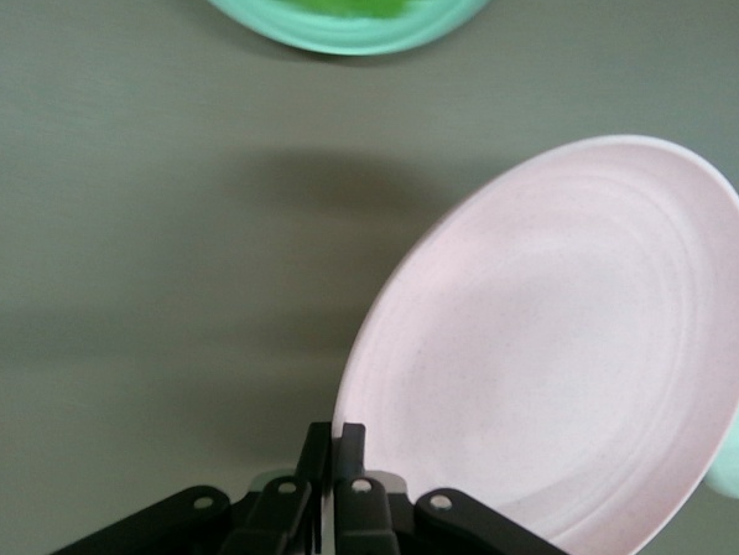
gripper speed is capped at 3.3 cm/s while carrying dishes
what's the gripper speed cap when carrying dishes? the cap is 3.3 cm/s.
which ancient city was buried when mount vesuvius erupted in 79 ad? pompeii was buried by that eruption, along with nearby towns like herculaneum.
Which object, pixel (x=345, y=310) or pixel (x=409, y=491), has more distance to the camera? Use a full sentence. Between pixel (x=345, y=310) and pixel (x=409, y=491), the greater distance from the camera belongs to pixel (x=345, y=310).
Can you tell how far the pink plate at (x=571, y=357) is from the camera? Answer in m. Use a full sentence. The pink plate at (x=571, y=357) has a depth from the camera of 0.195 meters.
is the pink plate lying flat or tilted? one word tilted
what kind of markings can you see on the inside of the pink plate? it has faint curved rings and tiny specks.
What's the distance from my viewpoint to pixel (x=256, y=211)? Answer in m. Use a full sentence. The camera sees pixel (x=256, y=211) at a depth of 0.268 meters.
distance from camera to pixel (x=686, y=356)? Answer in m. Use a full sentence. Pixel (x=686, y=356) lies at roughly 0.205 meters from the camera.
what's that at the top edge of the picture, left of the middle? it's a mint green dish with something bright green in it.
